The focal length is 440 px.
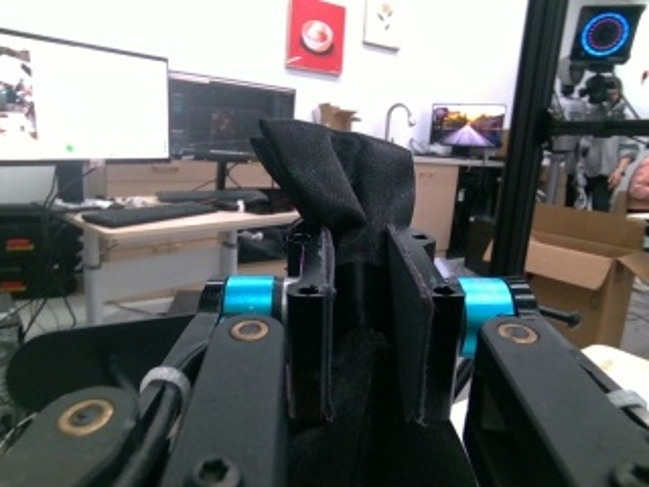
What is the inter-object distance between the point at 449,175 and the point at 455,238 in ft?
1.82

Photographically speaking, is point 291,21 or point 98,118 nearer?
point 98,118

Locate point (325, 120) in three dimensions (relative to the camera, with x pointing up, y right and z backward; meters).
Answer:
(0.916, 0.005, -3.295)

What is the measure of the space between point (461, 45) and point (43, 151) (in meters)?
3.66

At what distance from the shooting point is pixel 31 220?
2.16m

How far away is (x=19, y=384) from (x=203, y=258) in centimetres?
179.7

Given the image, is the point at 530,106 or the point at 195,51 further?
the point at 195,51

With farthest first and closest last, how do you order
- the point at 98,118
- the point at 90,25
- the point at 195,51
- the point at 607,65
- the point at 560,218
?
1. the point at 195,51
2. the point at 90,25
3. the point at 560,218
4. the point at 98,118
5. the point at 607,65

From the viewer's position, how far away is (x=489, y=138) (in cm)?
370.5

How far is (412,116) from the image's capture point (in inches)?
148.87

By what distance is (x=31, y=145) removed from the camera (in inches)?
49.07

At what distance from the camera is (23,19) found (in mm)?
2252

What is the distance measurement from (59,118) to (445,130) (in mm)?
3180

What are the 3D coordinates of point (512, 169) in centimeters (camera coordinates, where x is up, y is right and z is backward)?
(22.3, 56.5, -133.8)

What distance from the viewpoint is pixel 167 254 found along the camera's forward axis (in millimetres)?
1729

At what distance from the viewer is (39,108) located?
124.4 centimetres

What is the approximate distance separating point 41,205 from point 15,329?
1255mm

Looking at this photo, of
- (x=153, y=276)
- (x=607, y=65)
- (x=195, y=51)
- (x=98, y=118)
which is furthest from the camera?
(x=195, y=51)

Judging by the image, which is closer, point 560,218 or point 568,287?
point 568,287

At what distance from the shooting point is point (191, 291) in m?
2.40

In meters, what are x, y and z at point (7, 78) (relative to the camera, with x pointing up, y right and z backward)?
(0.450, -0.865, -1.170)

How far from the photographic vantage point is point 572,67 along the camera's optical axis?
1.16 m

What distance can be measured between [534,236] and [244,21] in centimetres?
224.1
